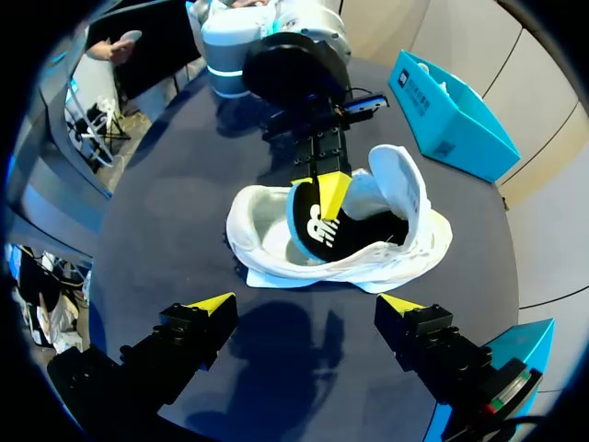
The distance from the camera to the insole at (317, 231) comes out to 146 mm.
Between point (280, 162) and point (175, 229), the nearer to the camera turns out to be point (175, 229).
The estimated depth of point (375, 143) from the camera is 337 mm.
Of point (335, 218) and point (377, 288), the one with the larger depth is point (377, 288).
As the crow flies, point (375, 143) to the insole at (317, 231) is 283 mm.
The range from the camera to point (242, 347) is 192 mm.
Seen from the camera, point (297, 295) lies at a depth of 224 mm.
